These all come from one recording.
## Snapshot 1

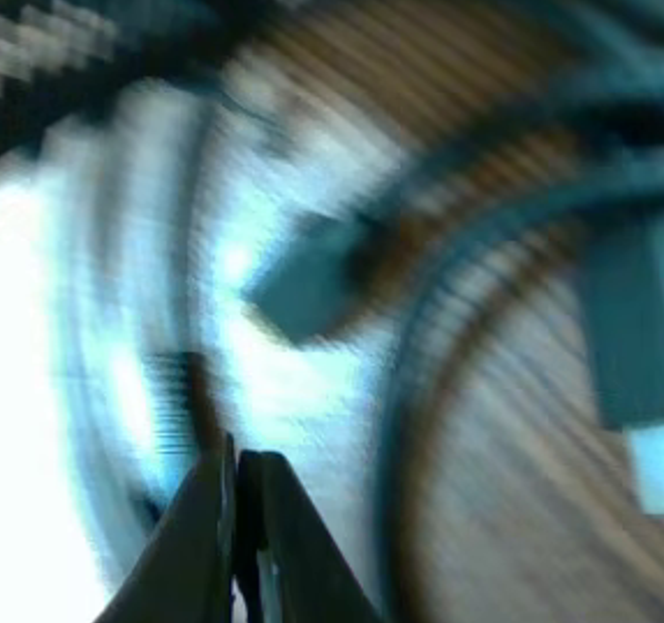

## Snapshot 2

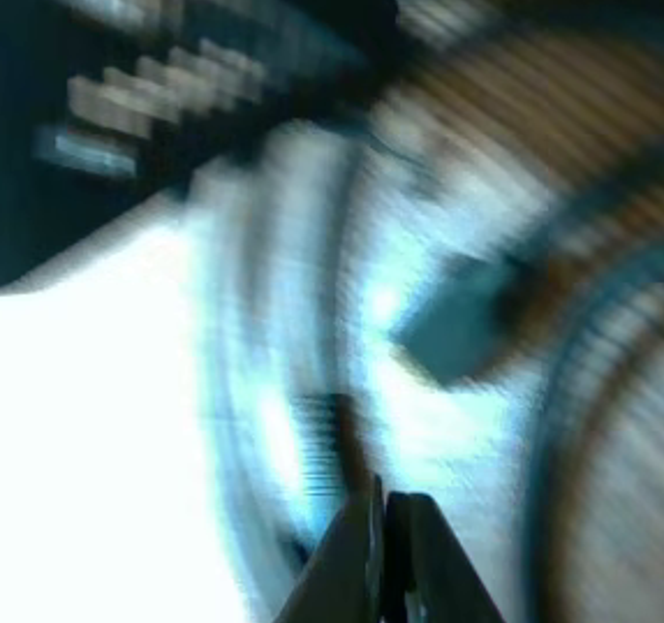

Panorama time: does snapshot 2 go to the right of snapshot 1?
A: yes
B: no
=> B
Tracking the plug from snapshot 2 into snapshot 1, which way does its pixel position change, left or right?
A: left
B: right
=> A
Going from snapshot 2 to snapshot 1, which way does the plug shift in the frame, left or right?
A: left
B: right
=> A
